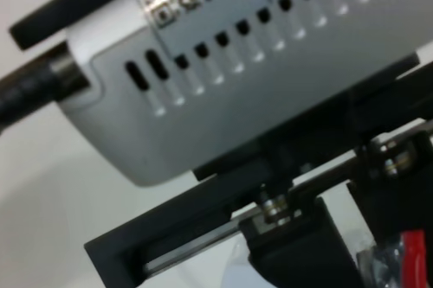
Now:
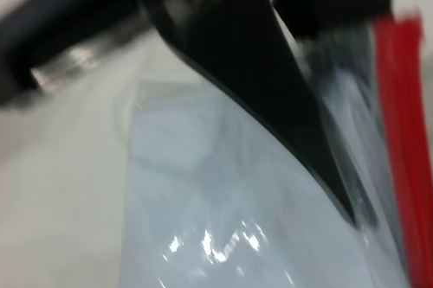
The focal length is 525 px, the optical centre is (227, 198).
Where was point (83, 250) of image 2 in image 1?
out of view
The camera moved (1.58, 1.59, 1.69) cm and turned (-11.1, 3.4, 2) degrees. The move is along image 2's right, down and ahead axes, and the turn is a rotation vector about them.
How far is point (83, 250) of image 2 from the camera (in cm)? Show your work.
Same point in image 1: out of view, so can't triangulate
Estimated depth ≈ 31.2 cm
